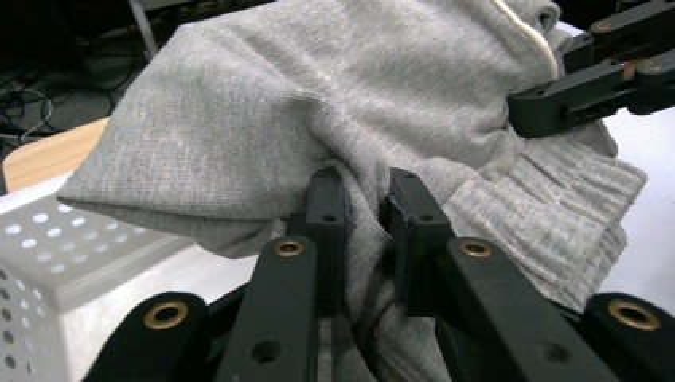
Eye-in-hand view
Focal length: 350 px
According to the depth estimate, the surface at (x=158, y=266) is 0.277m from the camera.
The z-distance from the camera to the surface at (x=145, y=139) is 0.096m.
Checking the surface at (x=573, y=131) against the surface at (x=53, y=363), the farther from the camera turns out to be the surface at (x=53, y=363).
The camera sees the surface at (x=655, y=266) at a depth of 0.295m.
